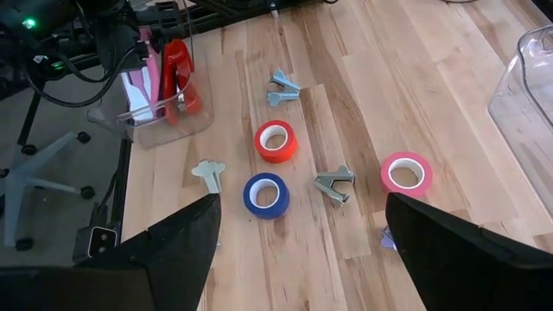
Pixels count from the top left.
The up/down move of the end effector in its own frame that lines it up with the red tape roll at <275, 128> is 6 cm down.
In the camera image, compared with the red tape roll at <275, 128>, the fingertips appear lower.
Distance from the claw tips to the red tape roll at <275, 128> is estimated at 33 cm.
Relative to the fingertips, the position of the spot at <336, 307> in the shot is lower.
